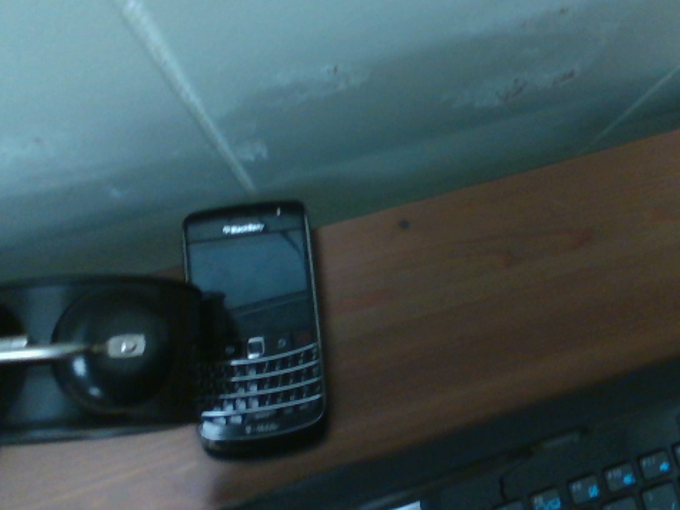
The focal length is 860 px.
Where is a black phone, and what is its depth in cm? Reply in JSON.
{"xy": [262, 392], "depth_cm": 39.5}
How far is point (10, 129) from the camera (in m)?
0.290
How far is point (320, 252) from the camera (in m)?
0.424
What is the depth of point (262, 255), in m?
0.410
